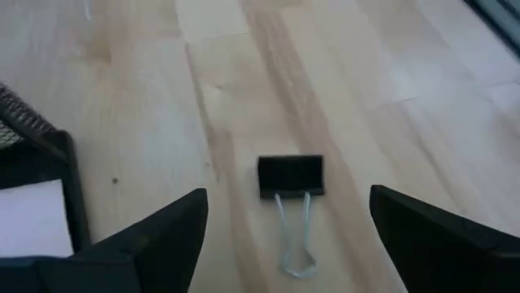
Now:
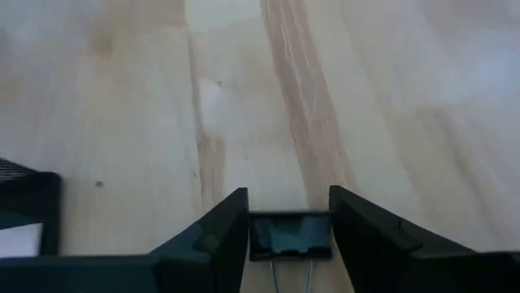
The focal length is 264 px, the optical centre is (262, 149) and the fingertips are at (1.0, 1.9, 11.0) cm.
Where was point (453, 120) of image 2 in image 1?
[413, 113]
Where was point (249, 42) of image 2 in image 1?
[242, 53]
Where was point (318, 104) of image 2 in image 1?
[308, 102]
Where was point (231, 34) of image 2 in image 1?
[225, 46]
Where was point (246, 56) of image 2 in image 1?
[241, 64]
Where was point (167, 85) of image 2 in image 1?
[171, 89]
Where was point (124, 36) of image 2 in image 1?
[121, 45]
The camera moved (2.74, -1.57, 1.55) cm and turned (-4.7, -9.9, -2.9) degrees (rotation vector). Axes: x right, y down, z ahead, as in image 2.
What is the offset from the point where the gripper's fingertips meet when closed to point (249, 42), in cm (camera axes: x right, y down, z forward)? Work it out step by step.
In image 1: (242, 53)
Lens distortion: small
Corrected for the turn = (242, 53) rotated by (4.7, 9.9, 2.9) degrees = (293, 27)
Shift in x = 293 − 249 = 44 px
Pixels from centre = 293 − 262 = 31 px
Depth = (focal length × move right − pixels from centre × move ahead) ÷ shift = (264 × 2.74 − 31 × 1.55) ÷ 44 = (723.36 − 48.05) ÷ 44 = 675.31 ÷ 44 = 15.3 cm
Right of the camera = (x − centre x) × depth ÷ focal length = (249 − 262) × 15.3 ÷ 264 = -0.8 cm
Down from the camera = (y − centre y) × depth ÷ focal length = (42 − 149) × 15.3 ÷ 264 = -6.2 cm
From the fingertips = (right, down, depth) − fingertips = (-0.8, -6.2, 15.3) − (1.0, 1.9, 11.0) = (-1.8, -8.1, 4.3) cm
Between the fingers? no
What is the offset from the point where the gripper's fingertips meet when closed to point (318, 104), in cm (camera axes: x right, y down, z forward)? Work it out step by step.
In image 1: (308, 102)
Lens distortion: small
Corrected for the turn = (308, 102) rotated by (4.7, 9.9, 2.9) degrees = (361, 80)
Shift in x = 361 − 318 = 43 px
Pixels from centre = 361 − 262 = 99 px
Depth = (focal length × move right − pixels from centre × move ahead) ÷ shift = (264 × 2.74 − 99 × 1.55) ÷ 43 = (723.36 − 153.45) ÷ 43 = 569.91 ÷ 43 = 13.3 cm
Right of the camera = (x − centre x) × depth ÷ focal length = (318 − 262) × 13.3 ÷ 264 = 2.8 cm
Down from the camera = (y − centre y) × depth ÷ focal length = (104 − 149) × 13.3 ÷ 264 = -2.3 cm
From the fingertips = (right, down, depth) − fingertips = (2.8, -2.3, 13.3) − (1.0, 1.9, 11.0) = (1.8, -4.2, 2.3) cm
Between the fingers? no
